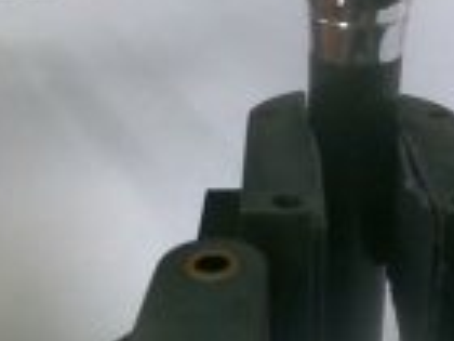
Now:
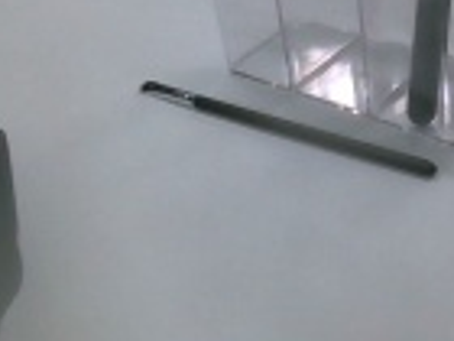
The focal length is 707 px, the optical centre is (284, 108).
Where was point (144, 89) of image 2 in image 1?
out of view
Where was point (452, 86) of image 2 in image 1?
out of view
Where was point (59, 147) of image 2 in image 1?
hidden
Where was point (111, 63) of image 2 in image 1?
out of view
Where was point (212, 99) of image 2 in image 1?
out of view
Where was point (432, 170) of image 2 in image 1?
out of view
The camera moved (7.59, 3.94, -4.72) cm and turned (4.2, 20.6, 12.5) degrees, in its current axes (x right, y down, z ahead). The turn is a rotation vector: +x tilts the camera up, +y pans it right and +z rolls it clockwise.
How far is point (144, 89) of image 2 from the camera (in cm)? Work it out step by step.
Same point in image 1: out of view, so can't triangulate
Depth: about 33.4 cm
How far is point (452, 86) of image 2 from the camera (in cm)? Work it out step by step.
Same point in image 1: out of view, so can't triangulate
Depth: about 25.4 cm
